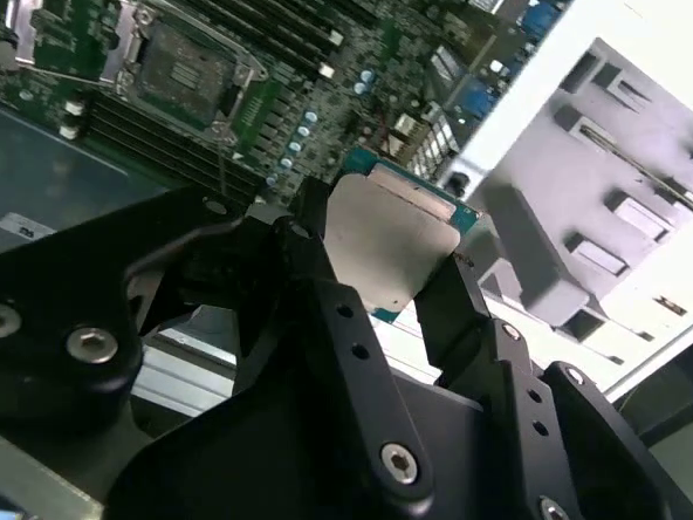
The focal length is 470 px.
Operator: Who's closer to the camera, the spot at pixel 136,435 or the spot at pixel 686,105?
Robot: That would be the spot at pixel 136,435.
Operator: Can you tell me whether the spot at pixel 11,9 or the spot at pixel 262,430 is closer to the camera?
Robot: The nearer one is the spot at pixel 262,430.
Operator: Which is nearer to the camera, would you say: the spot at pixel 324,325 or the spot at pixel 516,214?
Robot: The spot at pixel 324,325, it seems.
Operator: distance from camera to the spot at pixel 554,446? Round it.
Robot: I'd say 8cm.
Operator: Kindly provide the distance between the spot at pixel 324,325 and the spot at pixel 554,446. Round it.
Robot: Around 5cm.
